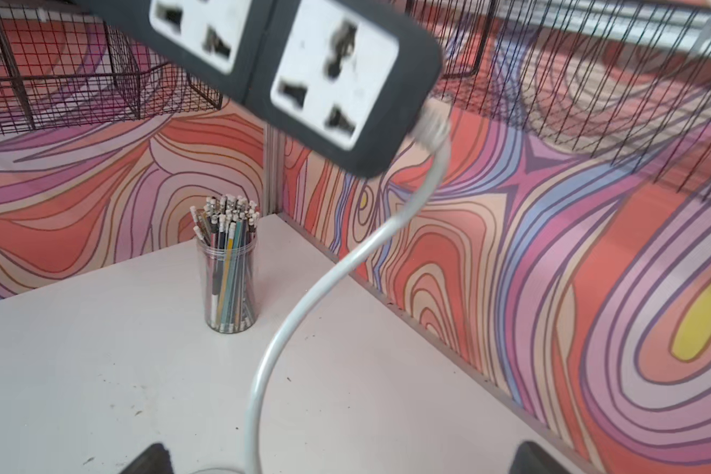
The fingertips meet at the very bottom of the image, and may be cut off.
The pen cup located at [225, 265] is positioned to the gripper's left.
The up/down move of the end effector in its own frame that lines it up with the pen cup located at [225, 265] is 0.143 m down.
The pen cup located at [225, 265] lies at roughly 0.497 m from the camera.
